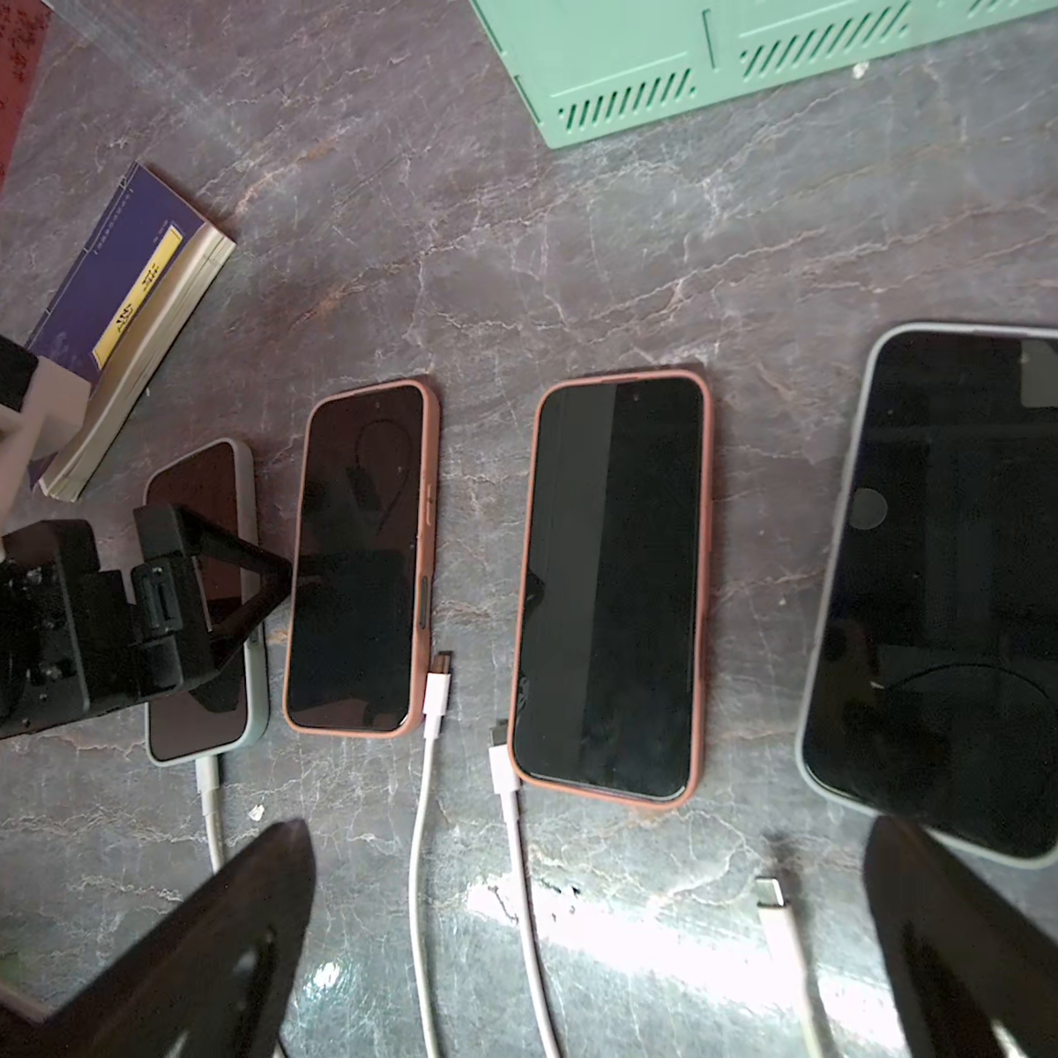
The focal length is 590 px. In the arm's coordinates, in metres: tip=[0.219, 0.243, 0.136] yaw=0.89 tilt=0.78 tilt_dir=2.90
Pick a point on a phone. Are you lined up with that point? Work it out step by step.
Phone: pixel (970, 570)
Going straight down, the gripper lands at: (724, 756)
Offset right in the picture ≈ 0.081 m
Offset up in the picture ≈ 0.056 m
Picture right, in the arm's axes = (cos(yaw), sin(yaw)) = (cos(0.89), sin(0.89)) = (0.629, 0.777)
Picture up, in the arm's axes = (-sin(yaw), cos(yaw)) = (-0.777, 0.629)
Move = offset right * picture right + offset up * picture up = 0.081 * (0.629, 0.777) + 0.056 * (-0.777, 0.629) = (0.007, 0.098) m
Goal = tip + move = (0.219, 0.243) + (0.007, 0.098) = (0.226, 0.341) m
Length of the move = sqrt(0.007^2 + 0.098^2) = 0.098 m
Lined up (within 0.02 m)? 0.098 >= 0.02, so no
